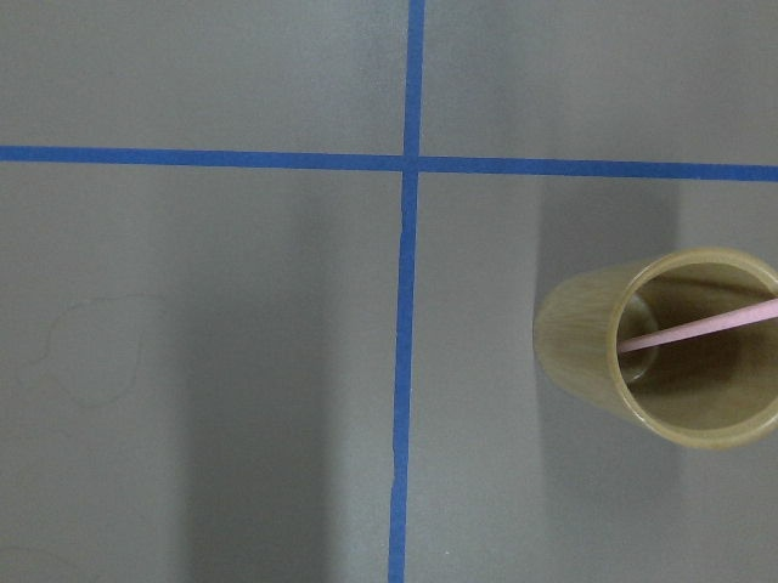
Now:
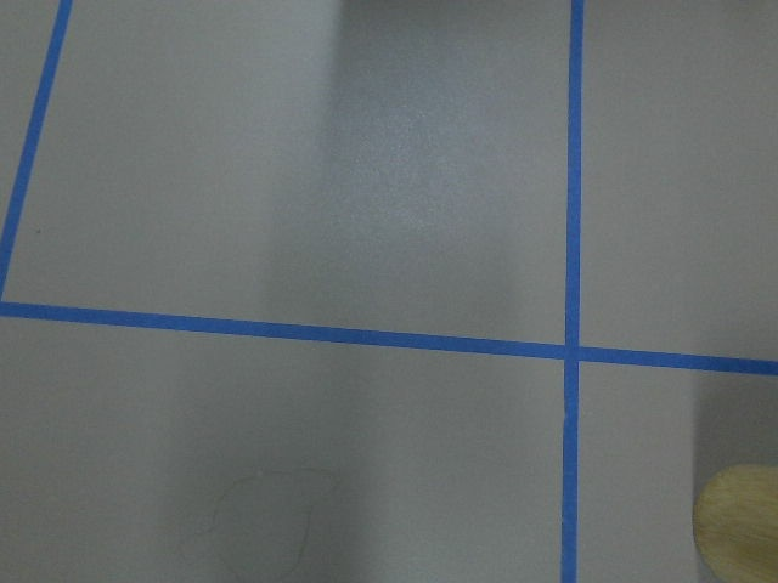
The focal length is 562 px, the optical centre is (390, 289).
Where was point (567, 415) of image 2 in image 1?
[404, 230]
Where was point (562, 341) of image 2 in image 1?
[400, 152]
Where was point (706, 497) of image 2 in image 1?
[544, 304]
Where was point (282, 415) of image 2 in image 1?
[108, 242]
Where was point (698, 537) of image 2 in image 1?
[535, 345]
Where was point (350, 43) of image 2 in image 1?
out of view
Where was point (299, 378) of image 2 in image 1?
[123, 203]
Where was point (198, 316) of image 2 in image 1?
[15, 144]
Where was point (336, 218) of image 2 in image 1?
[153, 28]
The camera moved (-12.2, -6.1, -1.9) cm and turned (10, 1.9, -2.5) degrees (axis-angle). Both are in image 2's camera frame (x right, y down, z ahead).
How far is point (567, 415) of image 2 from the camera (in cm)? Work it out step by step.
Same point in image 1: (404, 230)
Lens distortion: small
Without the rotation = (404, 230) rotated by (-10, -1.9, 2.5) degrees = (386, 329)
Disparity in x = 386 - 567 = -181 px
Pixels from centre = 386 - 390 = -4 px
Depth = (focal length · move right - pixels from centre · move ahead) / disparity = (562 · (-12.2) - (-4) · (-1.9)) / (-181) = (-6856.4 - 7.6) / (-181) = -6864 / (-181) = 37.9 cm
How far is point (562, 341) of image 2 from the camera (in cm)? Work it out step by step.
Same point in image 1: (400, 152)
Lens distortion: small
Without the rotation = (400, 152) rotated by (-10, -1.9, 2.5) degrees = (385, 253)
Disparity in x = 385 - 562 = -177 px
Pixels from centre = 385 - 390 = -5 px
Depth = (focal length · move right - pixels from centre · move ahead) / disparity = (562 · (-12.2) - (-5) · (-1.9)) / (-177) = (-6856.4 - 9.5) / (-177) = -6865.9 / (-177) = 38.8 cm
